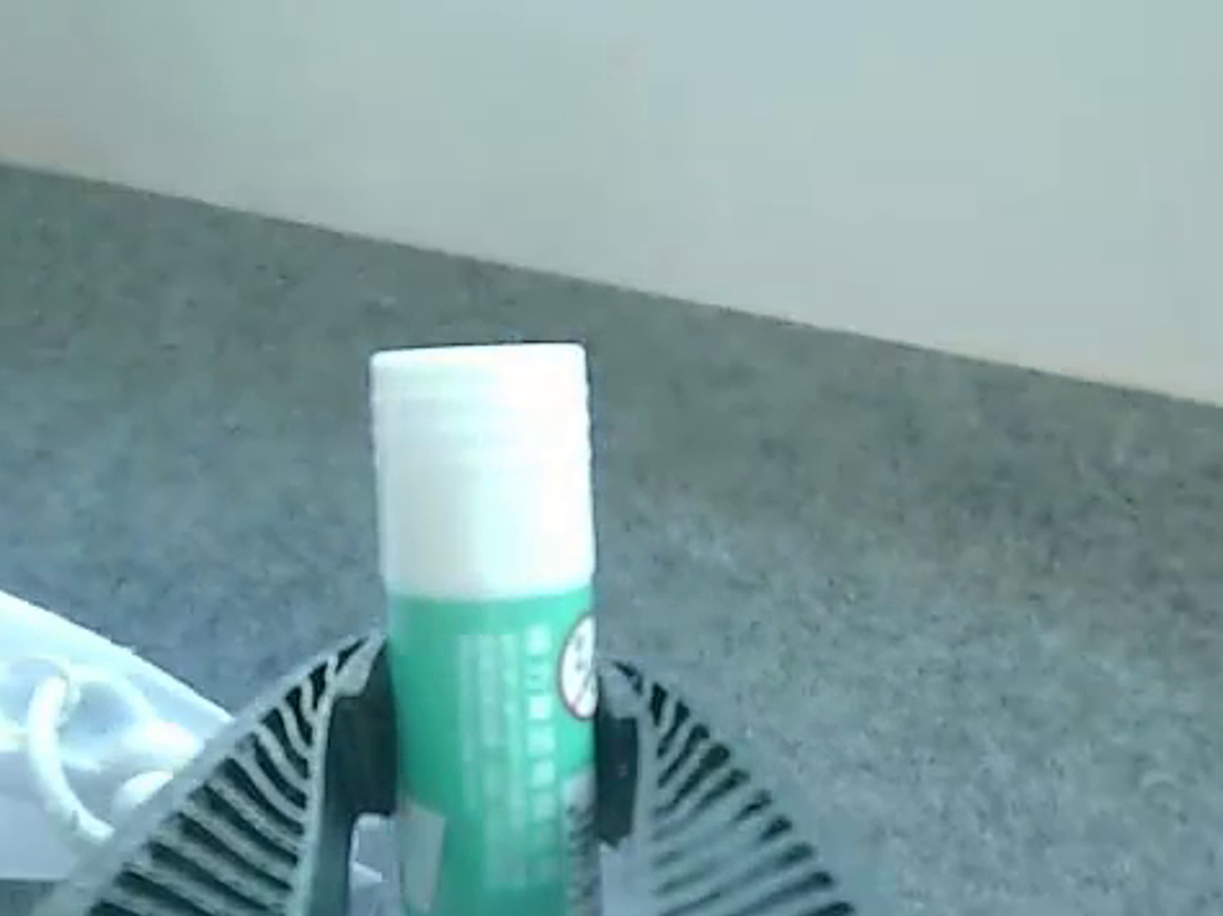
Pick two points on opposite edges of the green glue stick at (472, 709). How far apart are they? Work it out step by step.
Real size ≈ 2.0 cm
Opposite edges: (398, 713), (594, 704)
Apparent size = √((594 − 398)² + (713 − 704)²) = 196 px
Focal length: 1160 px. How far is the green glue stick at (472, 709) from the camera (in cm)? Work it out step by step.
Distance from the camera = focal length × real size / apparent size = 1160 × 2.0 / 196 = 11.8 cm
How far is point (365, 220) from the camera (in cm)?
51.6
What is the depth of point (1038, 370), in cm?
43.8
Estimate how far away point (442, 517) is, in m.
0.114
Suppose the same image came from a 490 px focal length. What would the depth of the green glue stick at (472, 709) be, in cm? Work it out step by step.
Distance from the camera = focal length × real size / apparent size = 490 × 2.0 / 196 = 5.0 cm
